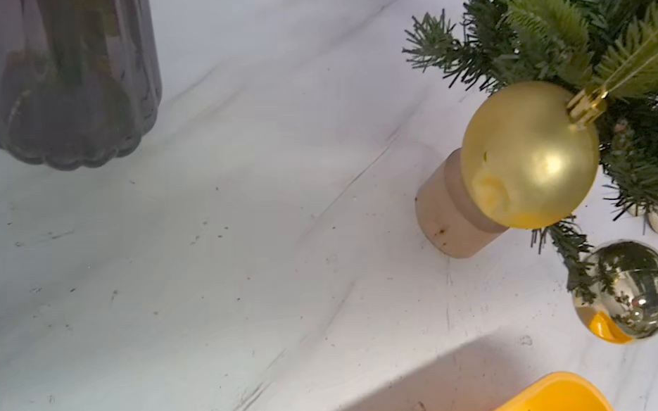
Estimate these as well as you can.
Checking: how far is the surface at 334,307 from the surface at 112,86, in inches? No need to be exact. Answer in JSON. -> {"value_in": 7}
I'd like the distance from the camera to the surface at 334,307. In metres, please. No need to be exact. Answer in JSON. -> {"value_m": 0.34}
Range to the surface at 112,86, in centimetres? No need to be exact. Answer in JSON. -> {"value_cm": 30}
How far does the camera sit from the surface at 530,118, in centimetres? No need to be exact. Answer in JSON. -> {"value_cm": 17}
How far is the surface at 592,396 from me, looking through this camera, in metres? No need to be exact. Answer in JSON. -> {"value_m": 0.31}
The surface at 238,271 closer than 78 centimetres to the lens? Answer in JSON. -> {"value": true}
